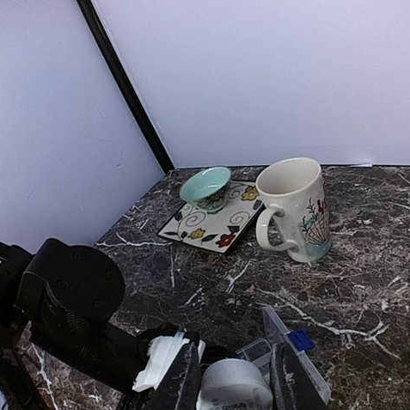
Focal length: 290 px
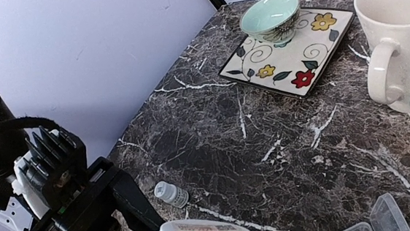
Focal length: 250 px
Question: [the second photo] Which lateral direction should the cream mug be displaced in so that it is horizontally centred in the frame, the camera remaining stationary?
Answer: Left

